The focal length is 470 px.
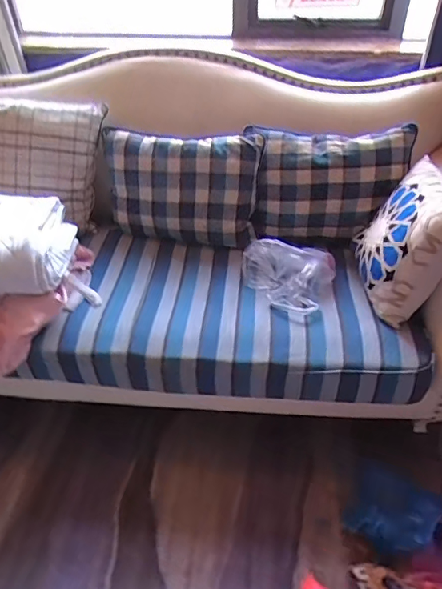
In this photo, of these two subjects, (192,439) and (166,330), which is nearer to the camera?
(166,330)

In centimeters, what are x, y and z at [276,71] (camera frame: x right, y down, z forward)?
(15.9, -63.8, 133.4)

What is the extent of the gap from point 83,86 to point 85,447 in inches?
44.06

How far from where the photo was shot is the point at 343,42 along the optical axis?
1.43m

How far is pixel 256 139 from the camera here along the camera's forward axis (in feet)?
4.22

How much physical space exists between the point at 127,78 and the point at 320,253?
813mm

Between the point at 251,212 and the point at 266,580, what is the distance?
0.97 metres

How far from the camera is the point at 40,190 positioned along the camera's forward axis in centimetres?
137.1

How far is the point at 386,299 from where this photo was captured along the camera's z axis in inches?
46.56

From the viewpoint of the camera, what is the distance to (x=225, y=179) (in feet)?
4.36

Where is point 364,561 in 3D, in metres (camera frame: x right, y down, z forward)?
(0.351, 0.652, 1.140)

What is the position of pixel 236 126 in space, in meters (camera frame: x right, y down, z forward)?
(0.054, -0.579, 1.601)

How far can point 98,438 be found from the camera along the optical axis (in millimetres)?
1328

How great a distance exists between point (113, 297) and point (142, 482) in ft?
1.70

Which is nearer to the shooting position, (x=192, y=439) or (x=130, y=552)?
(x=130, y=552)

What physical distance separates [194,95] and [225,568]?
4.422 feet

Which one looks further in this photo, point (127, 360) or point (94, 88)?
point (94, 88)

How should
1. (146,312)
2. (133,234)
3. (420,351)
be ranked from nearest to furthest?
1. (420,351)
2. (146,312)
3. (133,234)

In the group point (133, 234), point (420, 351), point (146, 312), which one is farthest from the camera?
point (133, 234)

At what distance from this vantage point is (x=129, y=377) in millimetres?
1231

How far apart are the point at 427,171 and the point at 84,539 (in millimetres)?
1297

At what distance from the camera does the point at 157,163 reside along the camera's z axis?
4.406ft

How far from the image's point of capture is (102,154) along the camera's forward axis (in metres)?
1.40
